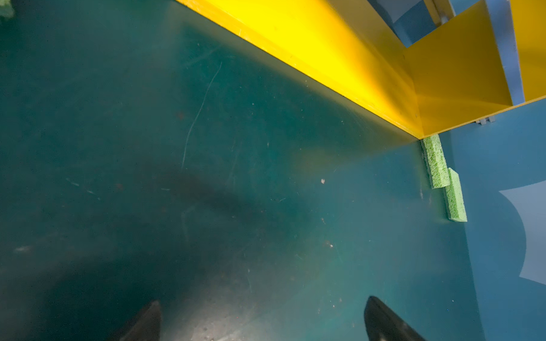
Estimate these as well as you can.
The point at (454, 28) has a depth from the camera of 42 cm.
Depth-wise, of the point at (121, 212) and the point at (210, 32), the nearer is the point at (121, 212).
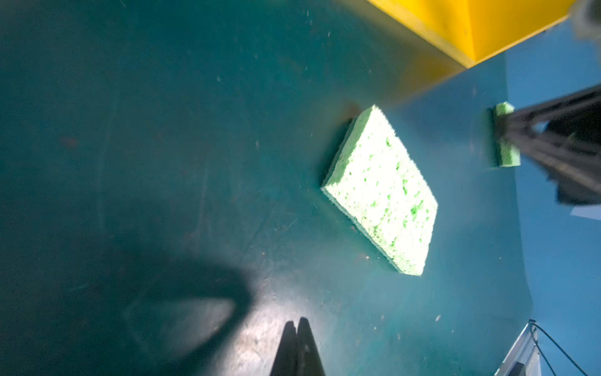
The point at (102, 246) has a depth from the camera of 8 cm.
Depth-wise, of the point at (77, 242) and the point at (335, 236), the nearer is the point at (77, 242).
